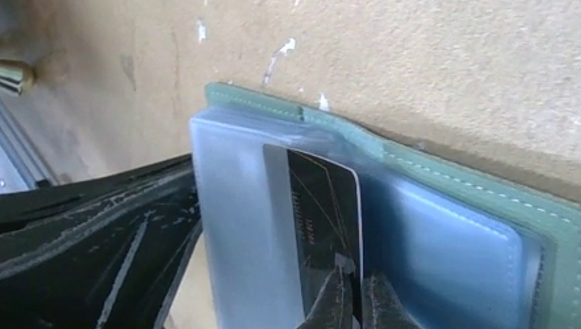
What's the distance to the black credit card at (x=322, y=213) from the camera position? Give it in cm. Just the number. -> 15.5
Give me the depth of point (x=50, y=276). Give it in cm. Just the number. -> 19.1
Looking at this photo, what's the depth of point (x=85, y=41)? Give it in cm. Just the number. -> 33.2
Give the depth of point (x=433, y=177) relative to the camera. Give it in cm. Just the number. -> 13.4
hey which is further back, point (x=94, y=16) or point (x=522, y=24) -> point (x=94, y=16)
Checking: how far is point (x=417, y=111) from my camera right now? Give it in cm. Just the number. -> 13.9
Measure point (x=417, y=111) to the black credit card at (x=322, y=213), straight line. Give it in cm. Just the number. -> 3.8
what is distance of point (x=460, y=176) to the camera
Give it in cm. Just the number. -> 12.7
